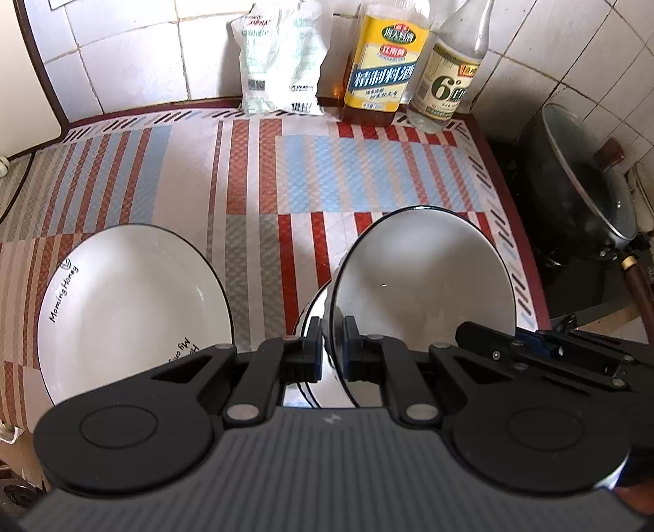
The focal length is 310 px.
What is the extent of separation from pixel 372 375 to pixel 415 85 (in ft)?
1.381

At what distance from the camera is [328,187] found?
327 millimetres

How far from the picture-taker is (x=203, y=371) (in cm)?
7.5

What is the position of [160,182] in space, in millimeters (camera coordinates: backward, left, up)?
(-295, 189, 79)

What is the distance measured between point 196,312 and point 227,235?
0.084 metres

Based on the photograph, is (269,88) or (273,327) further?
(269,88)

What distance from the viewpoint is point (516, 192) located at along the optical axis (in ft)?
1.293

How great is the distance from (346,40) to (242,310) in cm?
33.6

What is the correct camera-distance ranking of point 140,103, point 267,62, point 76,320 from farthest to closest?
point 140,103 → point 267,62 → point 76,320

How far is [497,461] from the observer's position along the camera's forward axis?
0.040 m

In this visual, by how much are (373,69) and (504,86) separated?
0.262m

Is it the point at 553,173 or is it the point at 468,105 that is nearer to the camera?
the point at 553,173

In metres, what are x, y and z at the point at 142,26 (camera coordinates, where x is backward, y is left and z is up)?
(-0.239, 0.230, 0.278)

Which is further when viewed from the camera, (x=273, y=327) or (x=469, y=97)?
(x=469, y=97)

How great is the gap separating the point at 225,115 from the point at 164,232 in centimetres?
20.7

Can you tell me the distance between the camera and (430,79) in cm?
32.8

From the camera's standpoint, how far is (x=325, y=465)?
1.77 inches

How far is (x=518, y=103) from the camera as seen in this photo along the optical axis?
41.6 cm

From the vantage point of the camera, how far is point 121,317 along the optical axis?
22.5cm

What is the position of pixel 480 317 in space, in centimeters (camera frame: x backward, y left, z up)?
(-16.7, -9.2, -3.9)

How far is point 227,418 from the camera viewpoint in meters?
0.056

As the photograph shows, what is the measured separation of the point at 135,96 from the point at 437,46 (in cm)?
41.5

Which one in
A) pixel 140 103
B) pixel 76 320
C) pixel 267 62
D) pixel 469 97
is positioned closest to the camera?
pixel 76 320
